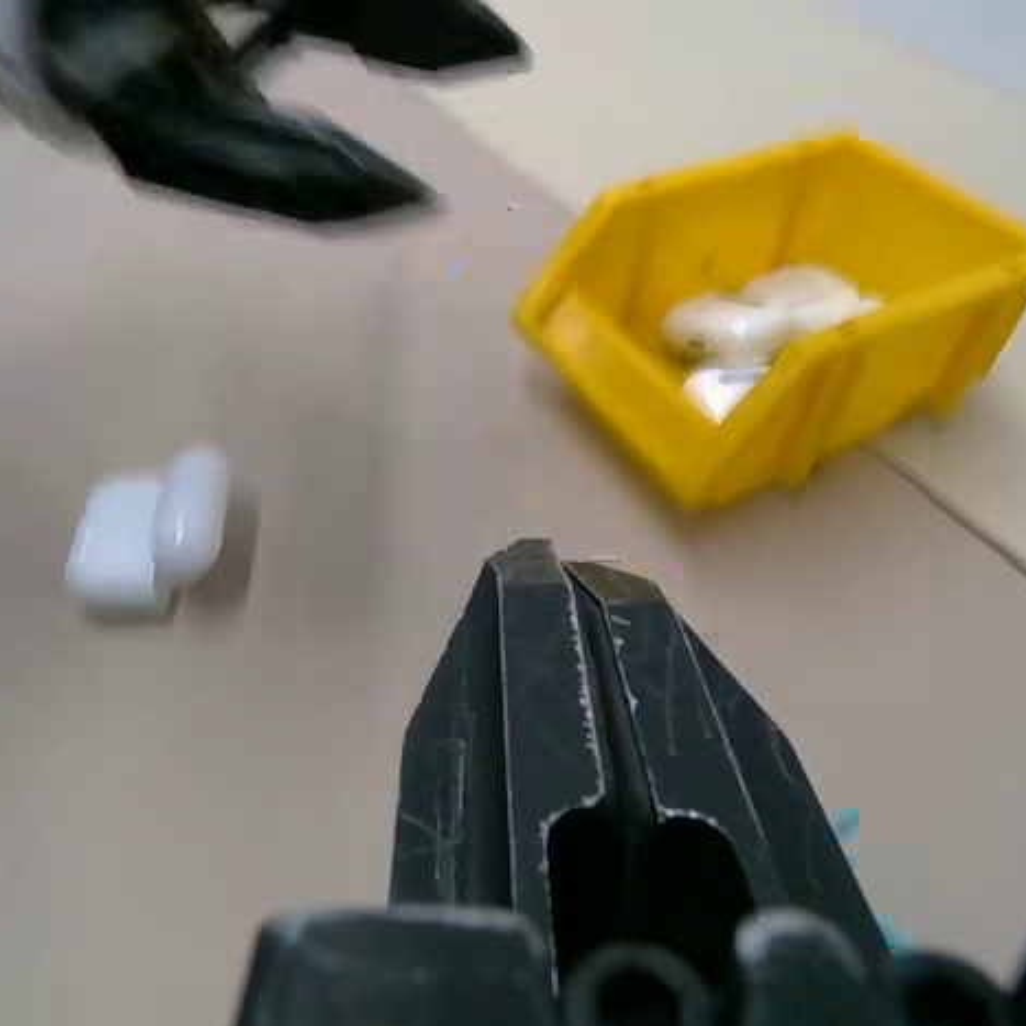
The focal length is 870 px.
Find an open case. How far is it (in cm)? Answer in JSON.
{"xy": [152, 534], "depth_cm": 27.2}
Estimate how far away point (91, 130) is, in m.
0.198
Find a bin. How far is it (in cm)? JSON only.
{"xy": [860, 374], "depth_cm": 28.3}
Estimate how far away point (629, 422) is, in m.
0.301
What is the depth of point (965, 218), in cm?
32.5
